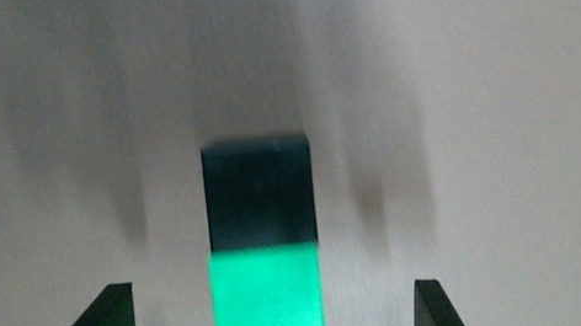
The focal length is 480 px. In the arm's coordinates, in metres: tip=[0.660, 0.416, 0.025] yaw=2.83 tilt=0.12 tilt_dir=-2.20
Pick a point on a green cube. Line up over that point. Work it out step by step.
Green cube: pixel (267, 303)
Spot straight below the gripper: (274, 289)
Error right in the picture ≈ -0.002 m
Error up in the picture ≈ 0.005 m, after correcting for the viewing angle (in raw pixels, the point is below the landing spot)
Picture right, in the arm's axes = (cos(yaw), sin(yaw)) = (cos(2.83), sin(2.83)) = (-0.952, 0.307)
Picture up, in the arm's axes = (-sin(yaw), cos(yaw)) = (-0.307, -0.952)
Move = error right * picture right + error up * picture up = -0.002 * (-0.952, 0.307) + 0.005 * (-0.307, -0.952) = (0.000, -0.005) m
Goal = tip + move = (0.660, 0.416) + (0.000, -0.005) = (0.660, 0.411) m
Length of the move = sqrt(0.000^2 + (-0.005)^2) = 0.005 m
Lined up to begin with (within 0.02 m)? 0.005 < 0.02, so yes
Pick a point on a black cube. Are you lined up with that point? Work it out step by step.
Black cube: pixel (260, 190)
Spot straight below the gripper: (274, 289)
Error right in the picture ≈ -0.004 m
Error up in the picture ≈ 0.038 m
Picture right, in the arm's axes = (cos(yaw), sin(yaw)) = (cos(2.83), sin(2.83)) = (-0.952, 0.307)
Picture up, in the arm's axes = (-sin(yaw), cos(yaw)) = (-0.307, -0.952)
Move = error right * picture right + error up * picture up = -0.004 * (-0.952, 0.307) + 0.038 * (-0.307, -0.952) = (-0.008, -0.037) m
Goal = tip + move = (0.660, 0.416) + (-0.008, -0.037) = (0.652, 0.379) m
Length of the move = sqrt((-0.008)^2 + (-0.037)^2) = 0.038 m
Lined up (within 0.02 m)? 0.038 >= 0.02, so no
